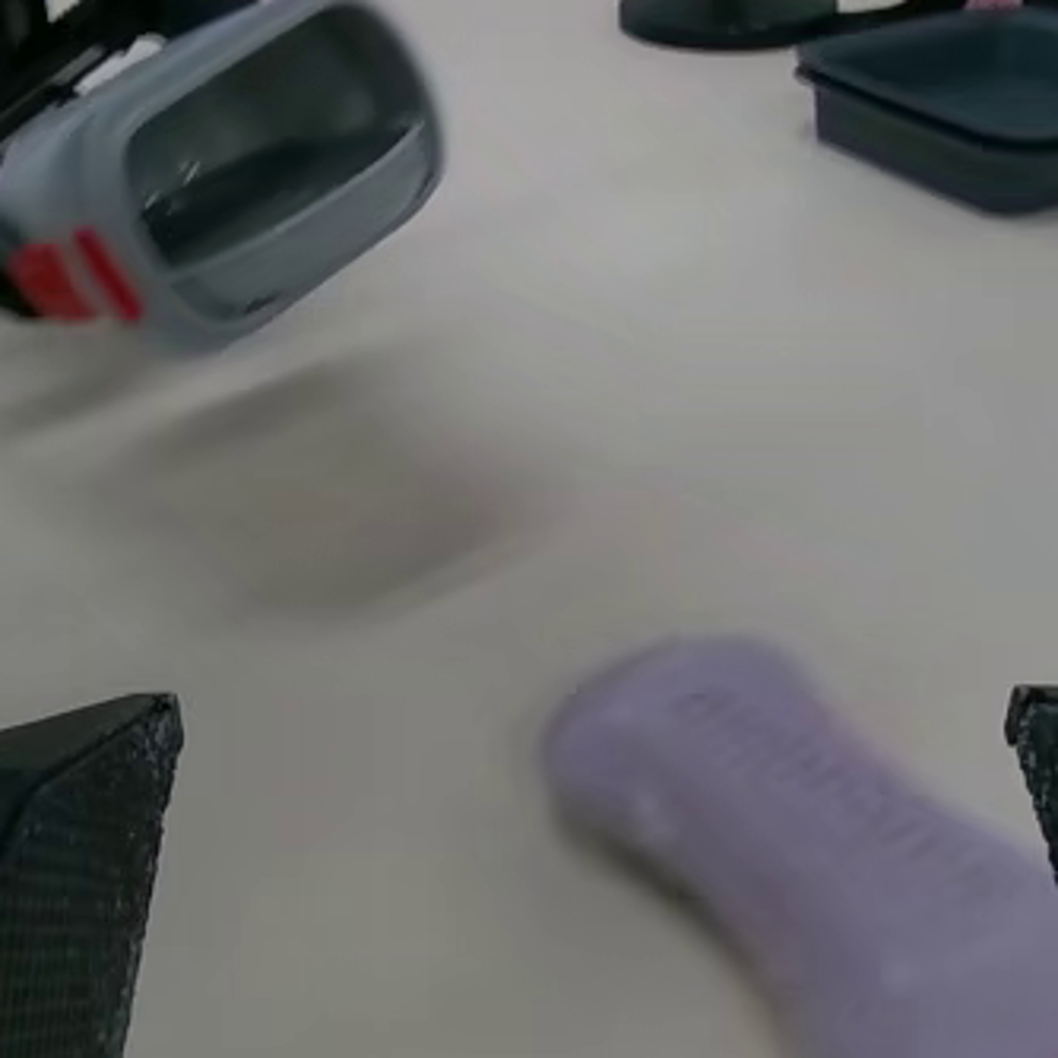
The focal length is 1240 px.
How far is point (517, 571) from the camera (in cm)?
27.1
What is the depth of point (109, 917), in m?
0.08
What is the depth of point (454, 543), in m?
0.28
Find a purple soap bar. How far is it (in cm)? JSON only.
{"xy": [907, 945], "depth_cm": 17.2}
